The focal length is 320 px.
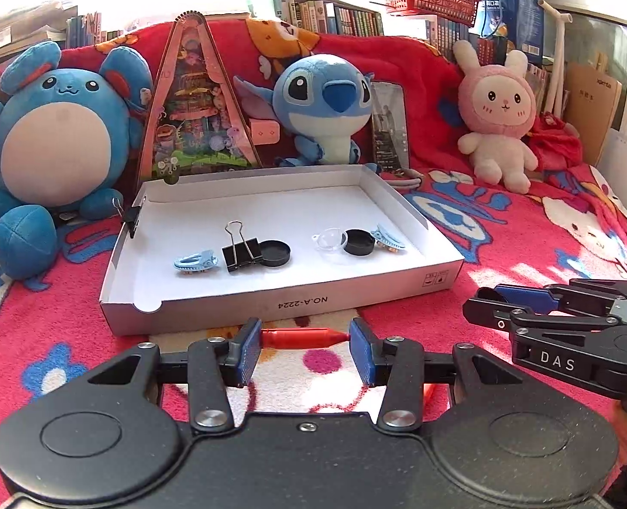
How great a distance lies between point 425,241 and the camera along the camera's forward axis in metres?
0.323

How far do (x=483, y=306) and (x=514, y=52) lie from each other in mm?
637

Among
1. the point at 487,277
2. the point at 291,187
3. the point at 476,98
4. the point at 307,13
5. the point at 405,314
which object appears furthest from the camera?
the point at 476,98

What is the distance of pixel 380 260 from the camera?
0.316 m

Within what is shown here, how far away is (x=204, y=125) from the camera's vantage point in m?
0.374

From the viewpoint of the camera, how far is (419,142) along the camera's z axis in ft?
1.834

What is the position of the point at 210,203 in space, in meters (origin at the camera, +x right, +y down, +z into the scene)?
(-0.130, -0.065, 0.386)

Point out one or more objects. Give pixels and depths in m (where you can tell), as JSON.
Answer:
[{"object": "black round cap", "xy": [361, 242], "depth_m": 0.326}, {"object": "clear plastic dome", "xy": [331, 238]}, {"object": "red crayon-like stick", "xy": [304, 337], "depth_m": 0.148}, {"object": "black binder clip", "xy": [240, 252], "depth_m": 0.281}, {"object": "flat black lid", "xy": [274, 253], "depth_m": 0.301}, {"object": "shallow white cardboard box", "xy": [283, 308], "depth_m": 0.233}]

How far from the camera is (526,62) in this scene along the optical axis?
0.485 meters

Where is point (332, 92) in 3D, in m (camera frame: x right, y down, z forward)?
(0.026, -0.208, 0.376)

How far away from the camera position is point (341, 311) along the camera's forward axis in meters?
0.256

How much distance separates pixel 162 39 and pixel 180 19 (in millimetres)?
120

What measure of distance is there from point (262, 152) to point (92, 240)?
256 millimetres

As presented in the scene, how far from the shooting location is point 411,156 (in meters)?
0.564

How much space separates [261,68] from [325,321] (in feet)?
1.322

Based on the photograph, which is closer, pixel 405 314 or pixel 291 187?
pixel 405 314

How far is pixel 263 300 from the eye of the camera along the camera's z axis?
0.731 ft

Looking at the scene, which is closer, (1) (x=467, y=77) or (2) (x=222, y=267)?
(2) (x=222, y=267)
